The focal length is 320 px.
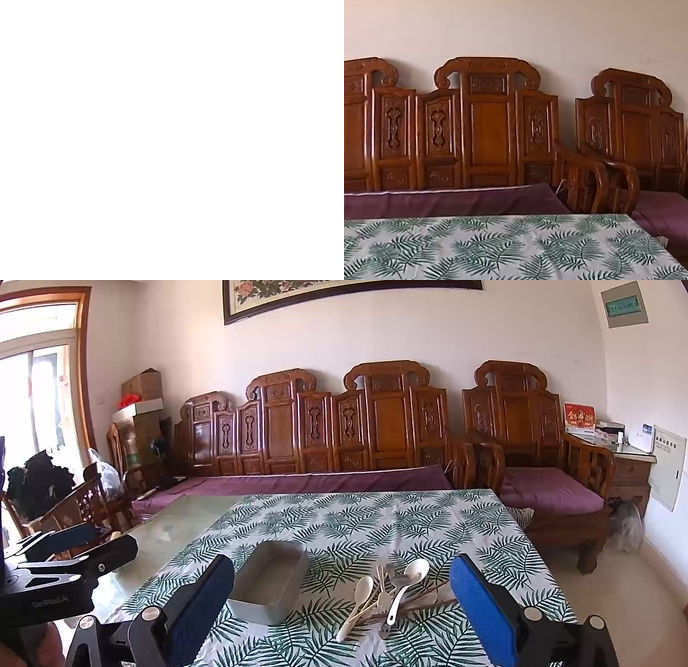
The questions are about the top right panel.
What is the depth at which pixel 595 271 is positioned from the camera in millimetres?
662

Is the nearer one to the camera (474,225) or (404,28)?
(474,225)

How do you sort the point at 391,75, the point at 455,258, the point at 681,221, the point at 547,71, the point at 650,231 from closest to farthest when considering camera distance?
the point at 455,258 < the point at 650,231 < the point at 681,221 < the point at 391,75 < the point at 547,71

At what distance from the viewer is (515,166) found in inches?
62.61

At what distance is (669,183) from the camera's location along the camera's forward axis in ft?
5.64

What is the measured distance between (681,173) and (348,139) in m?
1.82

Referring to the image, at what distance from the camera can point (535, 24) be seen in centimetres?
164.4

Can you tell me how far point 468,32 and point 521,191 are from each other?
0.85m

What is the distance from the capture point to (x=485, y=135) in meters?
1.58

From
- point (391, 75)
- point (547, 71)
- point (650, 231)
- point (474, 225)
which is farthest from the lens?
point (547, 71)

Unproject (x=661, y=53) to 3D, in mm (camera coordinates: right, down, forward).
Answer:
(874, -567, 1769)

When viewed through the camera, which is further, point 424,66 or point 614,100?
point 614,100

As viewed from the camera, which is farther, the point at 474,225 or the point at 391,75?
the point at 391,75

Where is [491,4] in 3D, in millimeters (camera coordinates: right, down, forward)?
(-102, -719, 1592)

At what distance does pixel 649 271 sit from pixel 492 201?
31.23 inches

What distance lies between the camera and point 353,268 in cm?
60.0

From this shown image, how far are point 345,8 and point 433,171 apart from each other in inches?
40.10

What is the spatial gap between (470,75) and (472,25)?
27.5 centimetres

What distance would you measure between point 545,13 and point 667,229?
119.9 cm

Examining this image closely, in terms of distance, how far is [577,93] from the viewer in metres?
1.72

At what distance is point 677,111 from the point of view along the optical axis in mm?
1813

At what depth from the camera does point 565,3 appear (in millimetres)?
1652

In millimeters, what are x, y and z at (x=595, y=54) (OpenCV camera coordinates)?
(436, -486, 1710)
